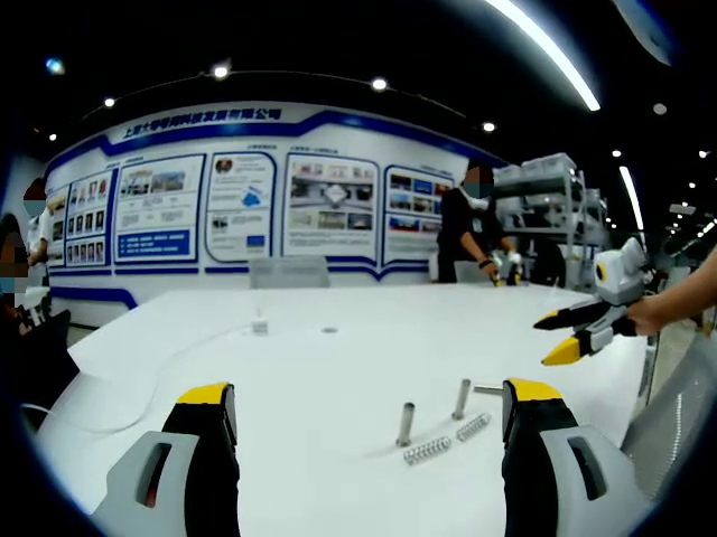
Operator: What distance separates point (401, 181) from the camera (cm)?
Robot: ~245.8 cm
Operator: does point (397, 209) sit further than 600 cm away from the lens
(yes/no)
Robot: no
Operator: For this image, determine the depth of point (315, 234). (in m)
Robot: ~2.222 m
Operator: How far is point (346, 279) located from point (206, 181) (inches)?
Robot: ~68.4 in
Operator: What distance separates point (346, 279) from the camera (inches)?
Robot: ~94.3 in
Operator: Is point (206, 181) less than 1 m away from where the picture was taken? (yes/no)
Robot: no
